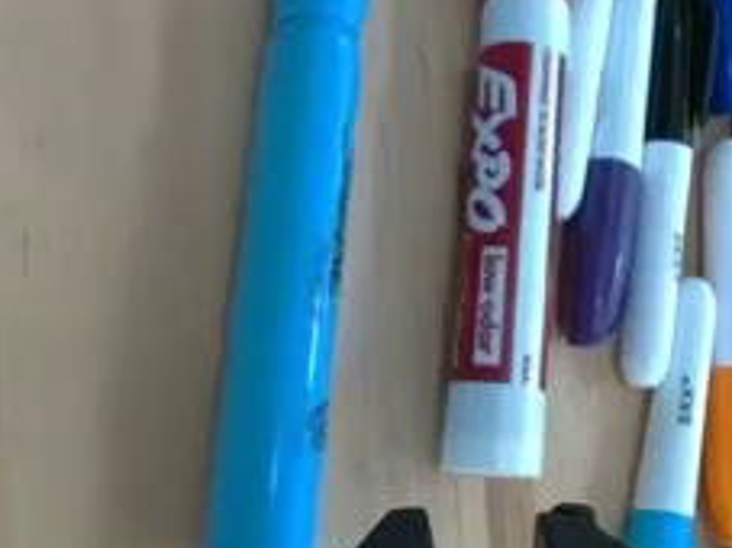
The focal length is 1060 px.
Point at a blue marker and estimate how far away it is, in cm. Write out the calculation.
Position in the image: (278, 233)
Edges: (240, 220), (346, 230)
Size in the image = √((346 - 240)² + (230 - 220)²) = 106 px
Real size ≈ 1.7 cm
Depth = focal length · real size / size in the image = 1060 · 1.7 / 106 = 17.0 cm
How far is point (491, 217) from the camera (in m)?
0.190
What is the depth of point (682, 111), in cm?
21.9
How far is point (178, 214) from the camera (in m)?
0.176
